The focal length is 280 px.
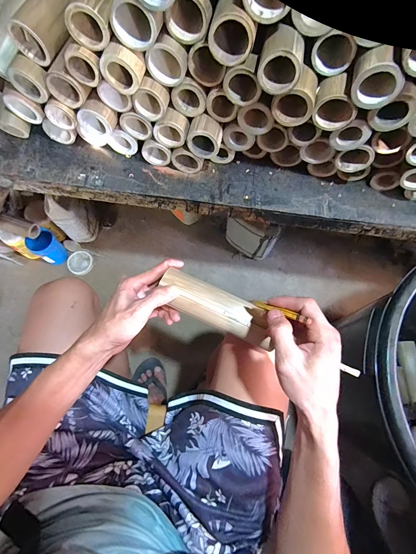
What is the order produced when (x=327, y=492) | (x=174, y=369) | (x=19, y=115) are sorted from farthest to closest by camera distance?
1. (x=174, y=369)
2. (x=19, y=115)
3. (x=327, y=492)

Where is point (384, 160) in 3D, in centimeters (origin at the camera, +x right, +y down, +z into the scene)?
(30.7, -20.3, 48.3)

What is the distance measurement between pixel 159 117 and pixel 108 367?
48.2 centimetres

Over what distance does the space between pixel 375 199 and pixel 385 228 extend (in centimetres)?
5.7

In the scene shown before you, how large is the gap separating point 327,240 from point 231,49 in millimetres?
794

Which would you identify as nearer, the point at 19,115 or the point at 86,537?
the point at 86,537

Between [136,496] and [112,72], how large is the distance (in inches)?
23.32

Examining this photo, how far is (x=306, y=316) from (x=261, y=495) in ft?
0.86

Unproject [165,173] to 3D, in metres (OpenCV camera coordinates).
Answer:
(-0.081, -0.195, 0.526)

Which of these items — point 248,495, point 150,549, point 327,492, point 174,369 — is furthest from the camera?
point 174,369

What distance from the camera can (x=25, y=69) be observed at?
15.83 inches

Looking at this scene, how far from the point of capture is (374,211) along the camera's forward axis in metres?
0.51

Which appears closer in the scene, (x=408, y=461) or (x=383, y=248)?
(x=408, y=461)

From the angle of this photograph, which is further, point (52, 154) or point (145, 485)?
point (52, 154)

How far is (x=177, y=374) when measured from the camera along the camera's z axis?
91.1 centimetres

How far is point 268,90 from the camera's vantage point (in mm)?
352

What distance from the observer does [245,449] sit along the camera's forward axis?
375mm

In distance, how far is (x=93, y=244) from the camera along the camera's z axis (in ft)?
3.49

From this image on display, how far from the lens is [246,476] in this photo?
366 millimetres

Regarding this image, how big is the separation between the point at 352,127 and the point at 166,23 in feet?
0.92

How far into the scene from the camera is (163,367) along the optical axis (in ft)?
3.00

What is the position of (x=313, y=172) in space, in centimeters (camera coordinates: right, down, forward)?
(19.7, -19.7, 52.1)

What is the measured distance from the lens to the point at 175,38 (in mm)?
358
